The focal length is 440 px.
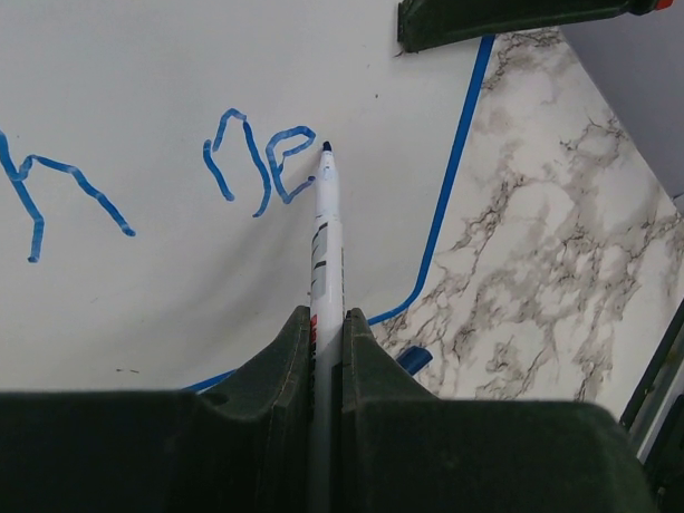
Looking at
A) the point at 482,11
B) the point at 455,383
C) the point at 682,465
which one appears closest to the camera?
the point at 482,11

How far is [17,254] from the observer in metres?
0.127

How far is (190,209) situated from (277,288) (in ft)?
0.192

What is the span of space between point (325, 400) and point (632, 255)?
402mm

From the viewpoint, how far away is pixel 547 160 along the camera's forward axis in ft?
1.228

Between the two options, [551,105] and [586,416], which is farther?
[551,105]

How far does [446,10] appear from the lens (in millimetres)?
137

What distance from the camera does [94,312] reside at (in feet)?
0.500

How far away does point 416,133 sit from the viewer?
171 millimetres

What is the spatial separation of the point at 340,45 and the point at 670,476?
42.8cm

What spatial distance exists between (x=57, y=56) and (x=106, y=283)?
7.2 centimetres

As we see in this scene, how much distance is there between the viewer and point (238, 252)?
0.166 metres

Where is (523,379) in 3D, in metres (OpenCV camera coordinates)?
(0.137, 0.093, 0.322)

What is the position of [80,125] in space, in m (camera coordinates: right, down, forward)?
(-0.068, -0.034, 0.114)

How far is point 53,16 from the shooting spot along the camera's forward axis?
0.325ft

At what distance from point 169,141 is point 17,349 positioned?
0.090 m

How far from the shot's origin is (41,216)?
12.3 cm

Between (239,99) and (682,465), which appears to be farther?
(682,465)

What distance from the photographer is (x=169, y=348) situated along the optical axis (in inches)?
7.18

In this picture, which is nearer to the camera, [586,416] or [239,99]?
[586,416]

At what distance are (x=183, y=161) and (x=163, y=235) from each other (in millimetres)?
28

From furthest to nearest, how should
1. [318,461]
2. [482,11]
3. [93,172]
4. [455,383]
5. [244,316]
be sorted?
1. [455,383]
2. [244,316]
3. [482,11]
4. [93,172]
5. [318,461]

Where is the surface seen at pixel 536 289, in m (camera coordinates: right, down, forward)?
(0.154, 0.026, 0.343)
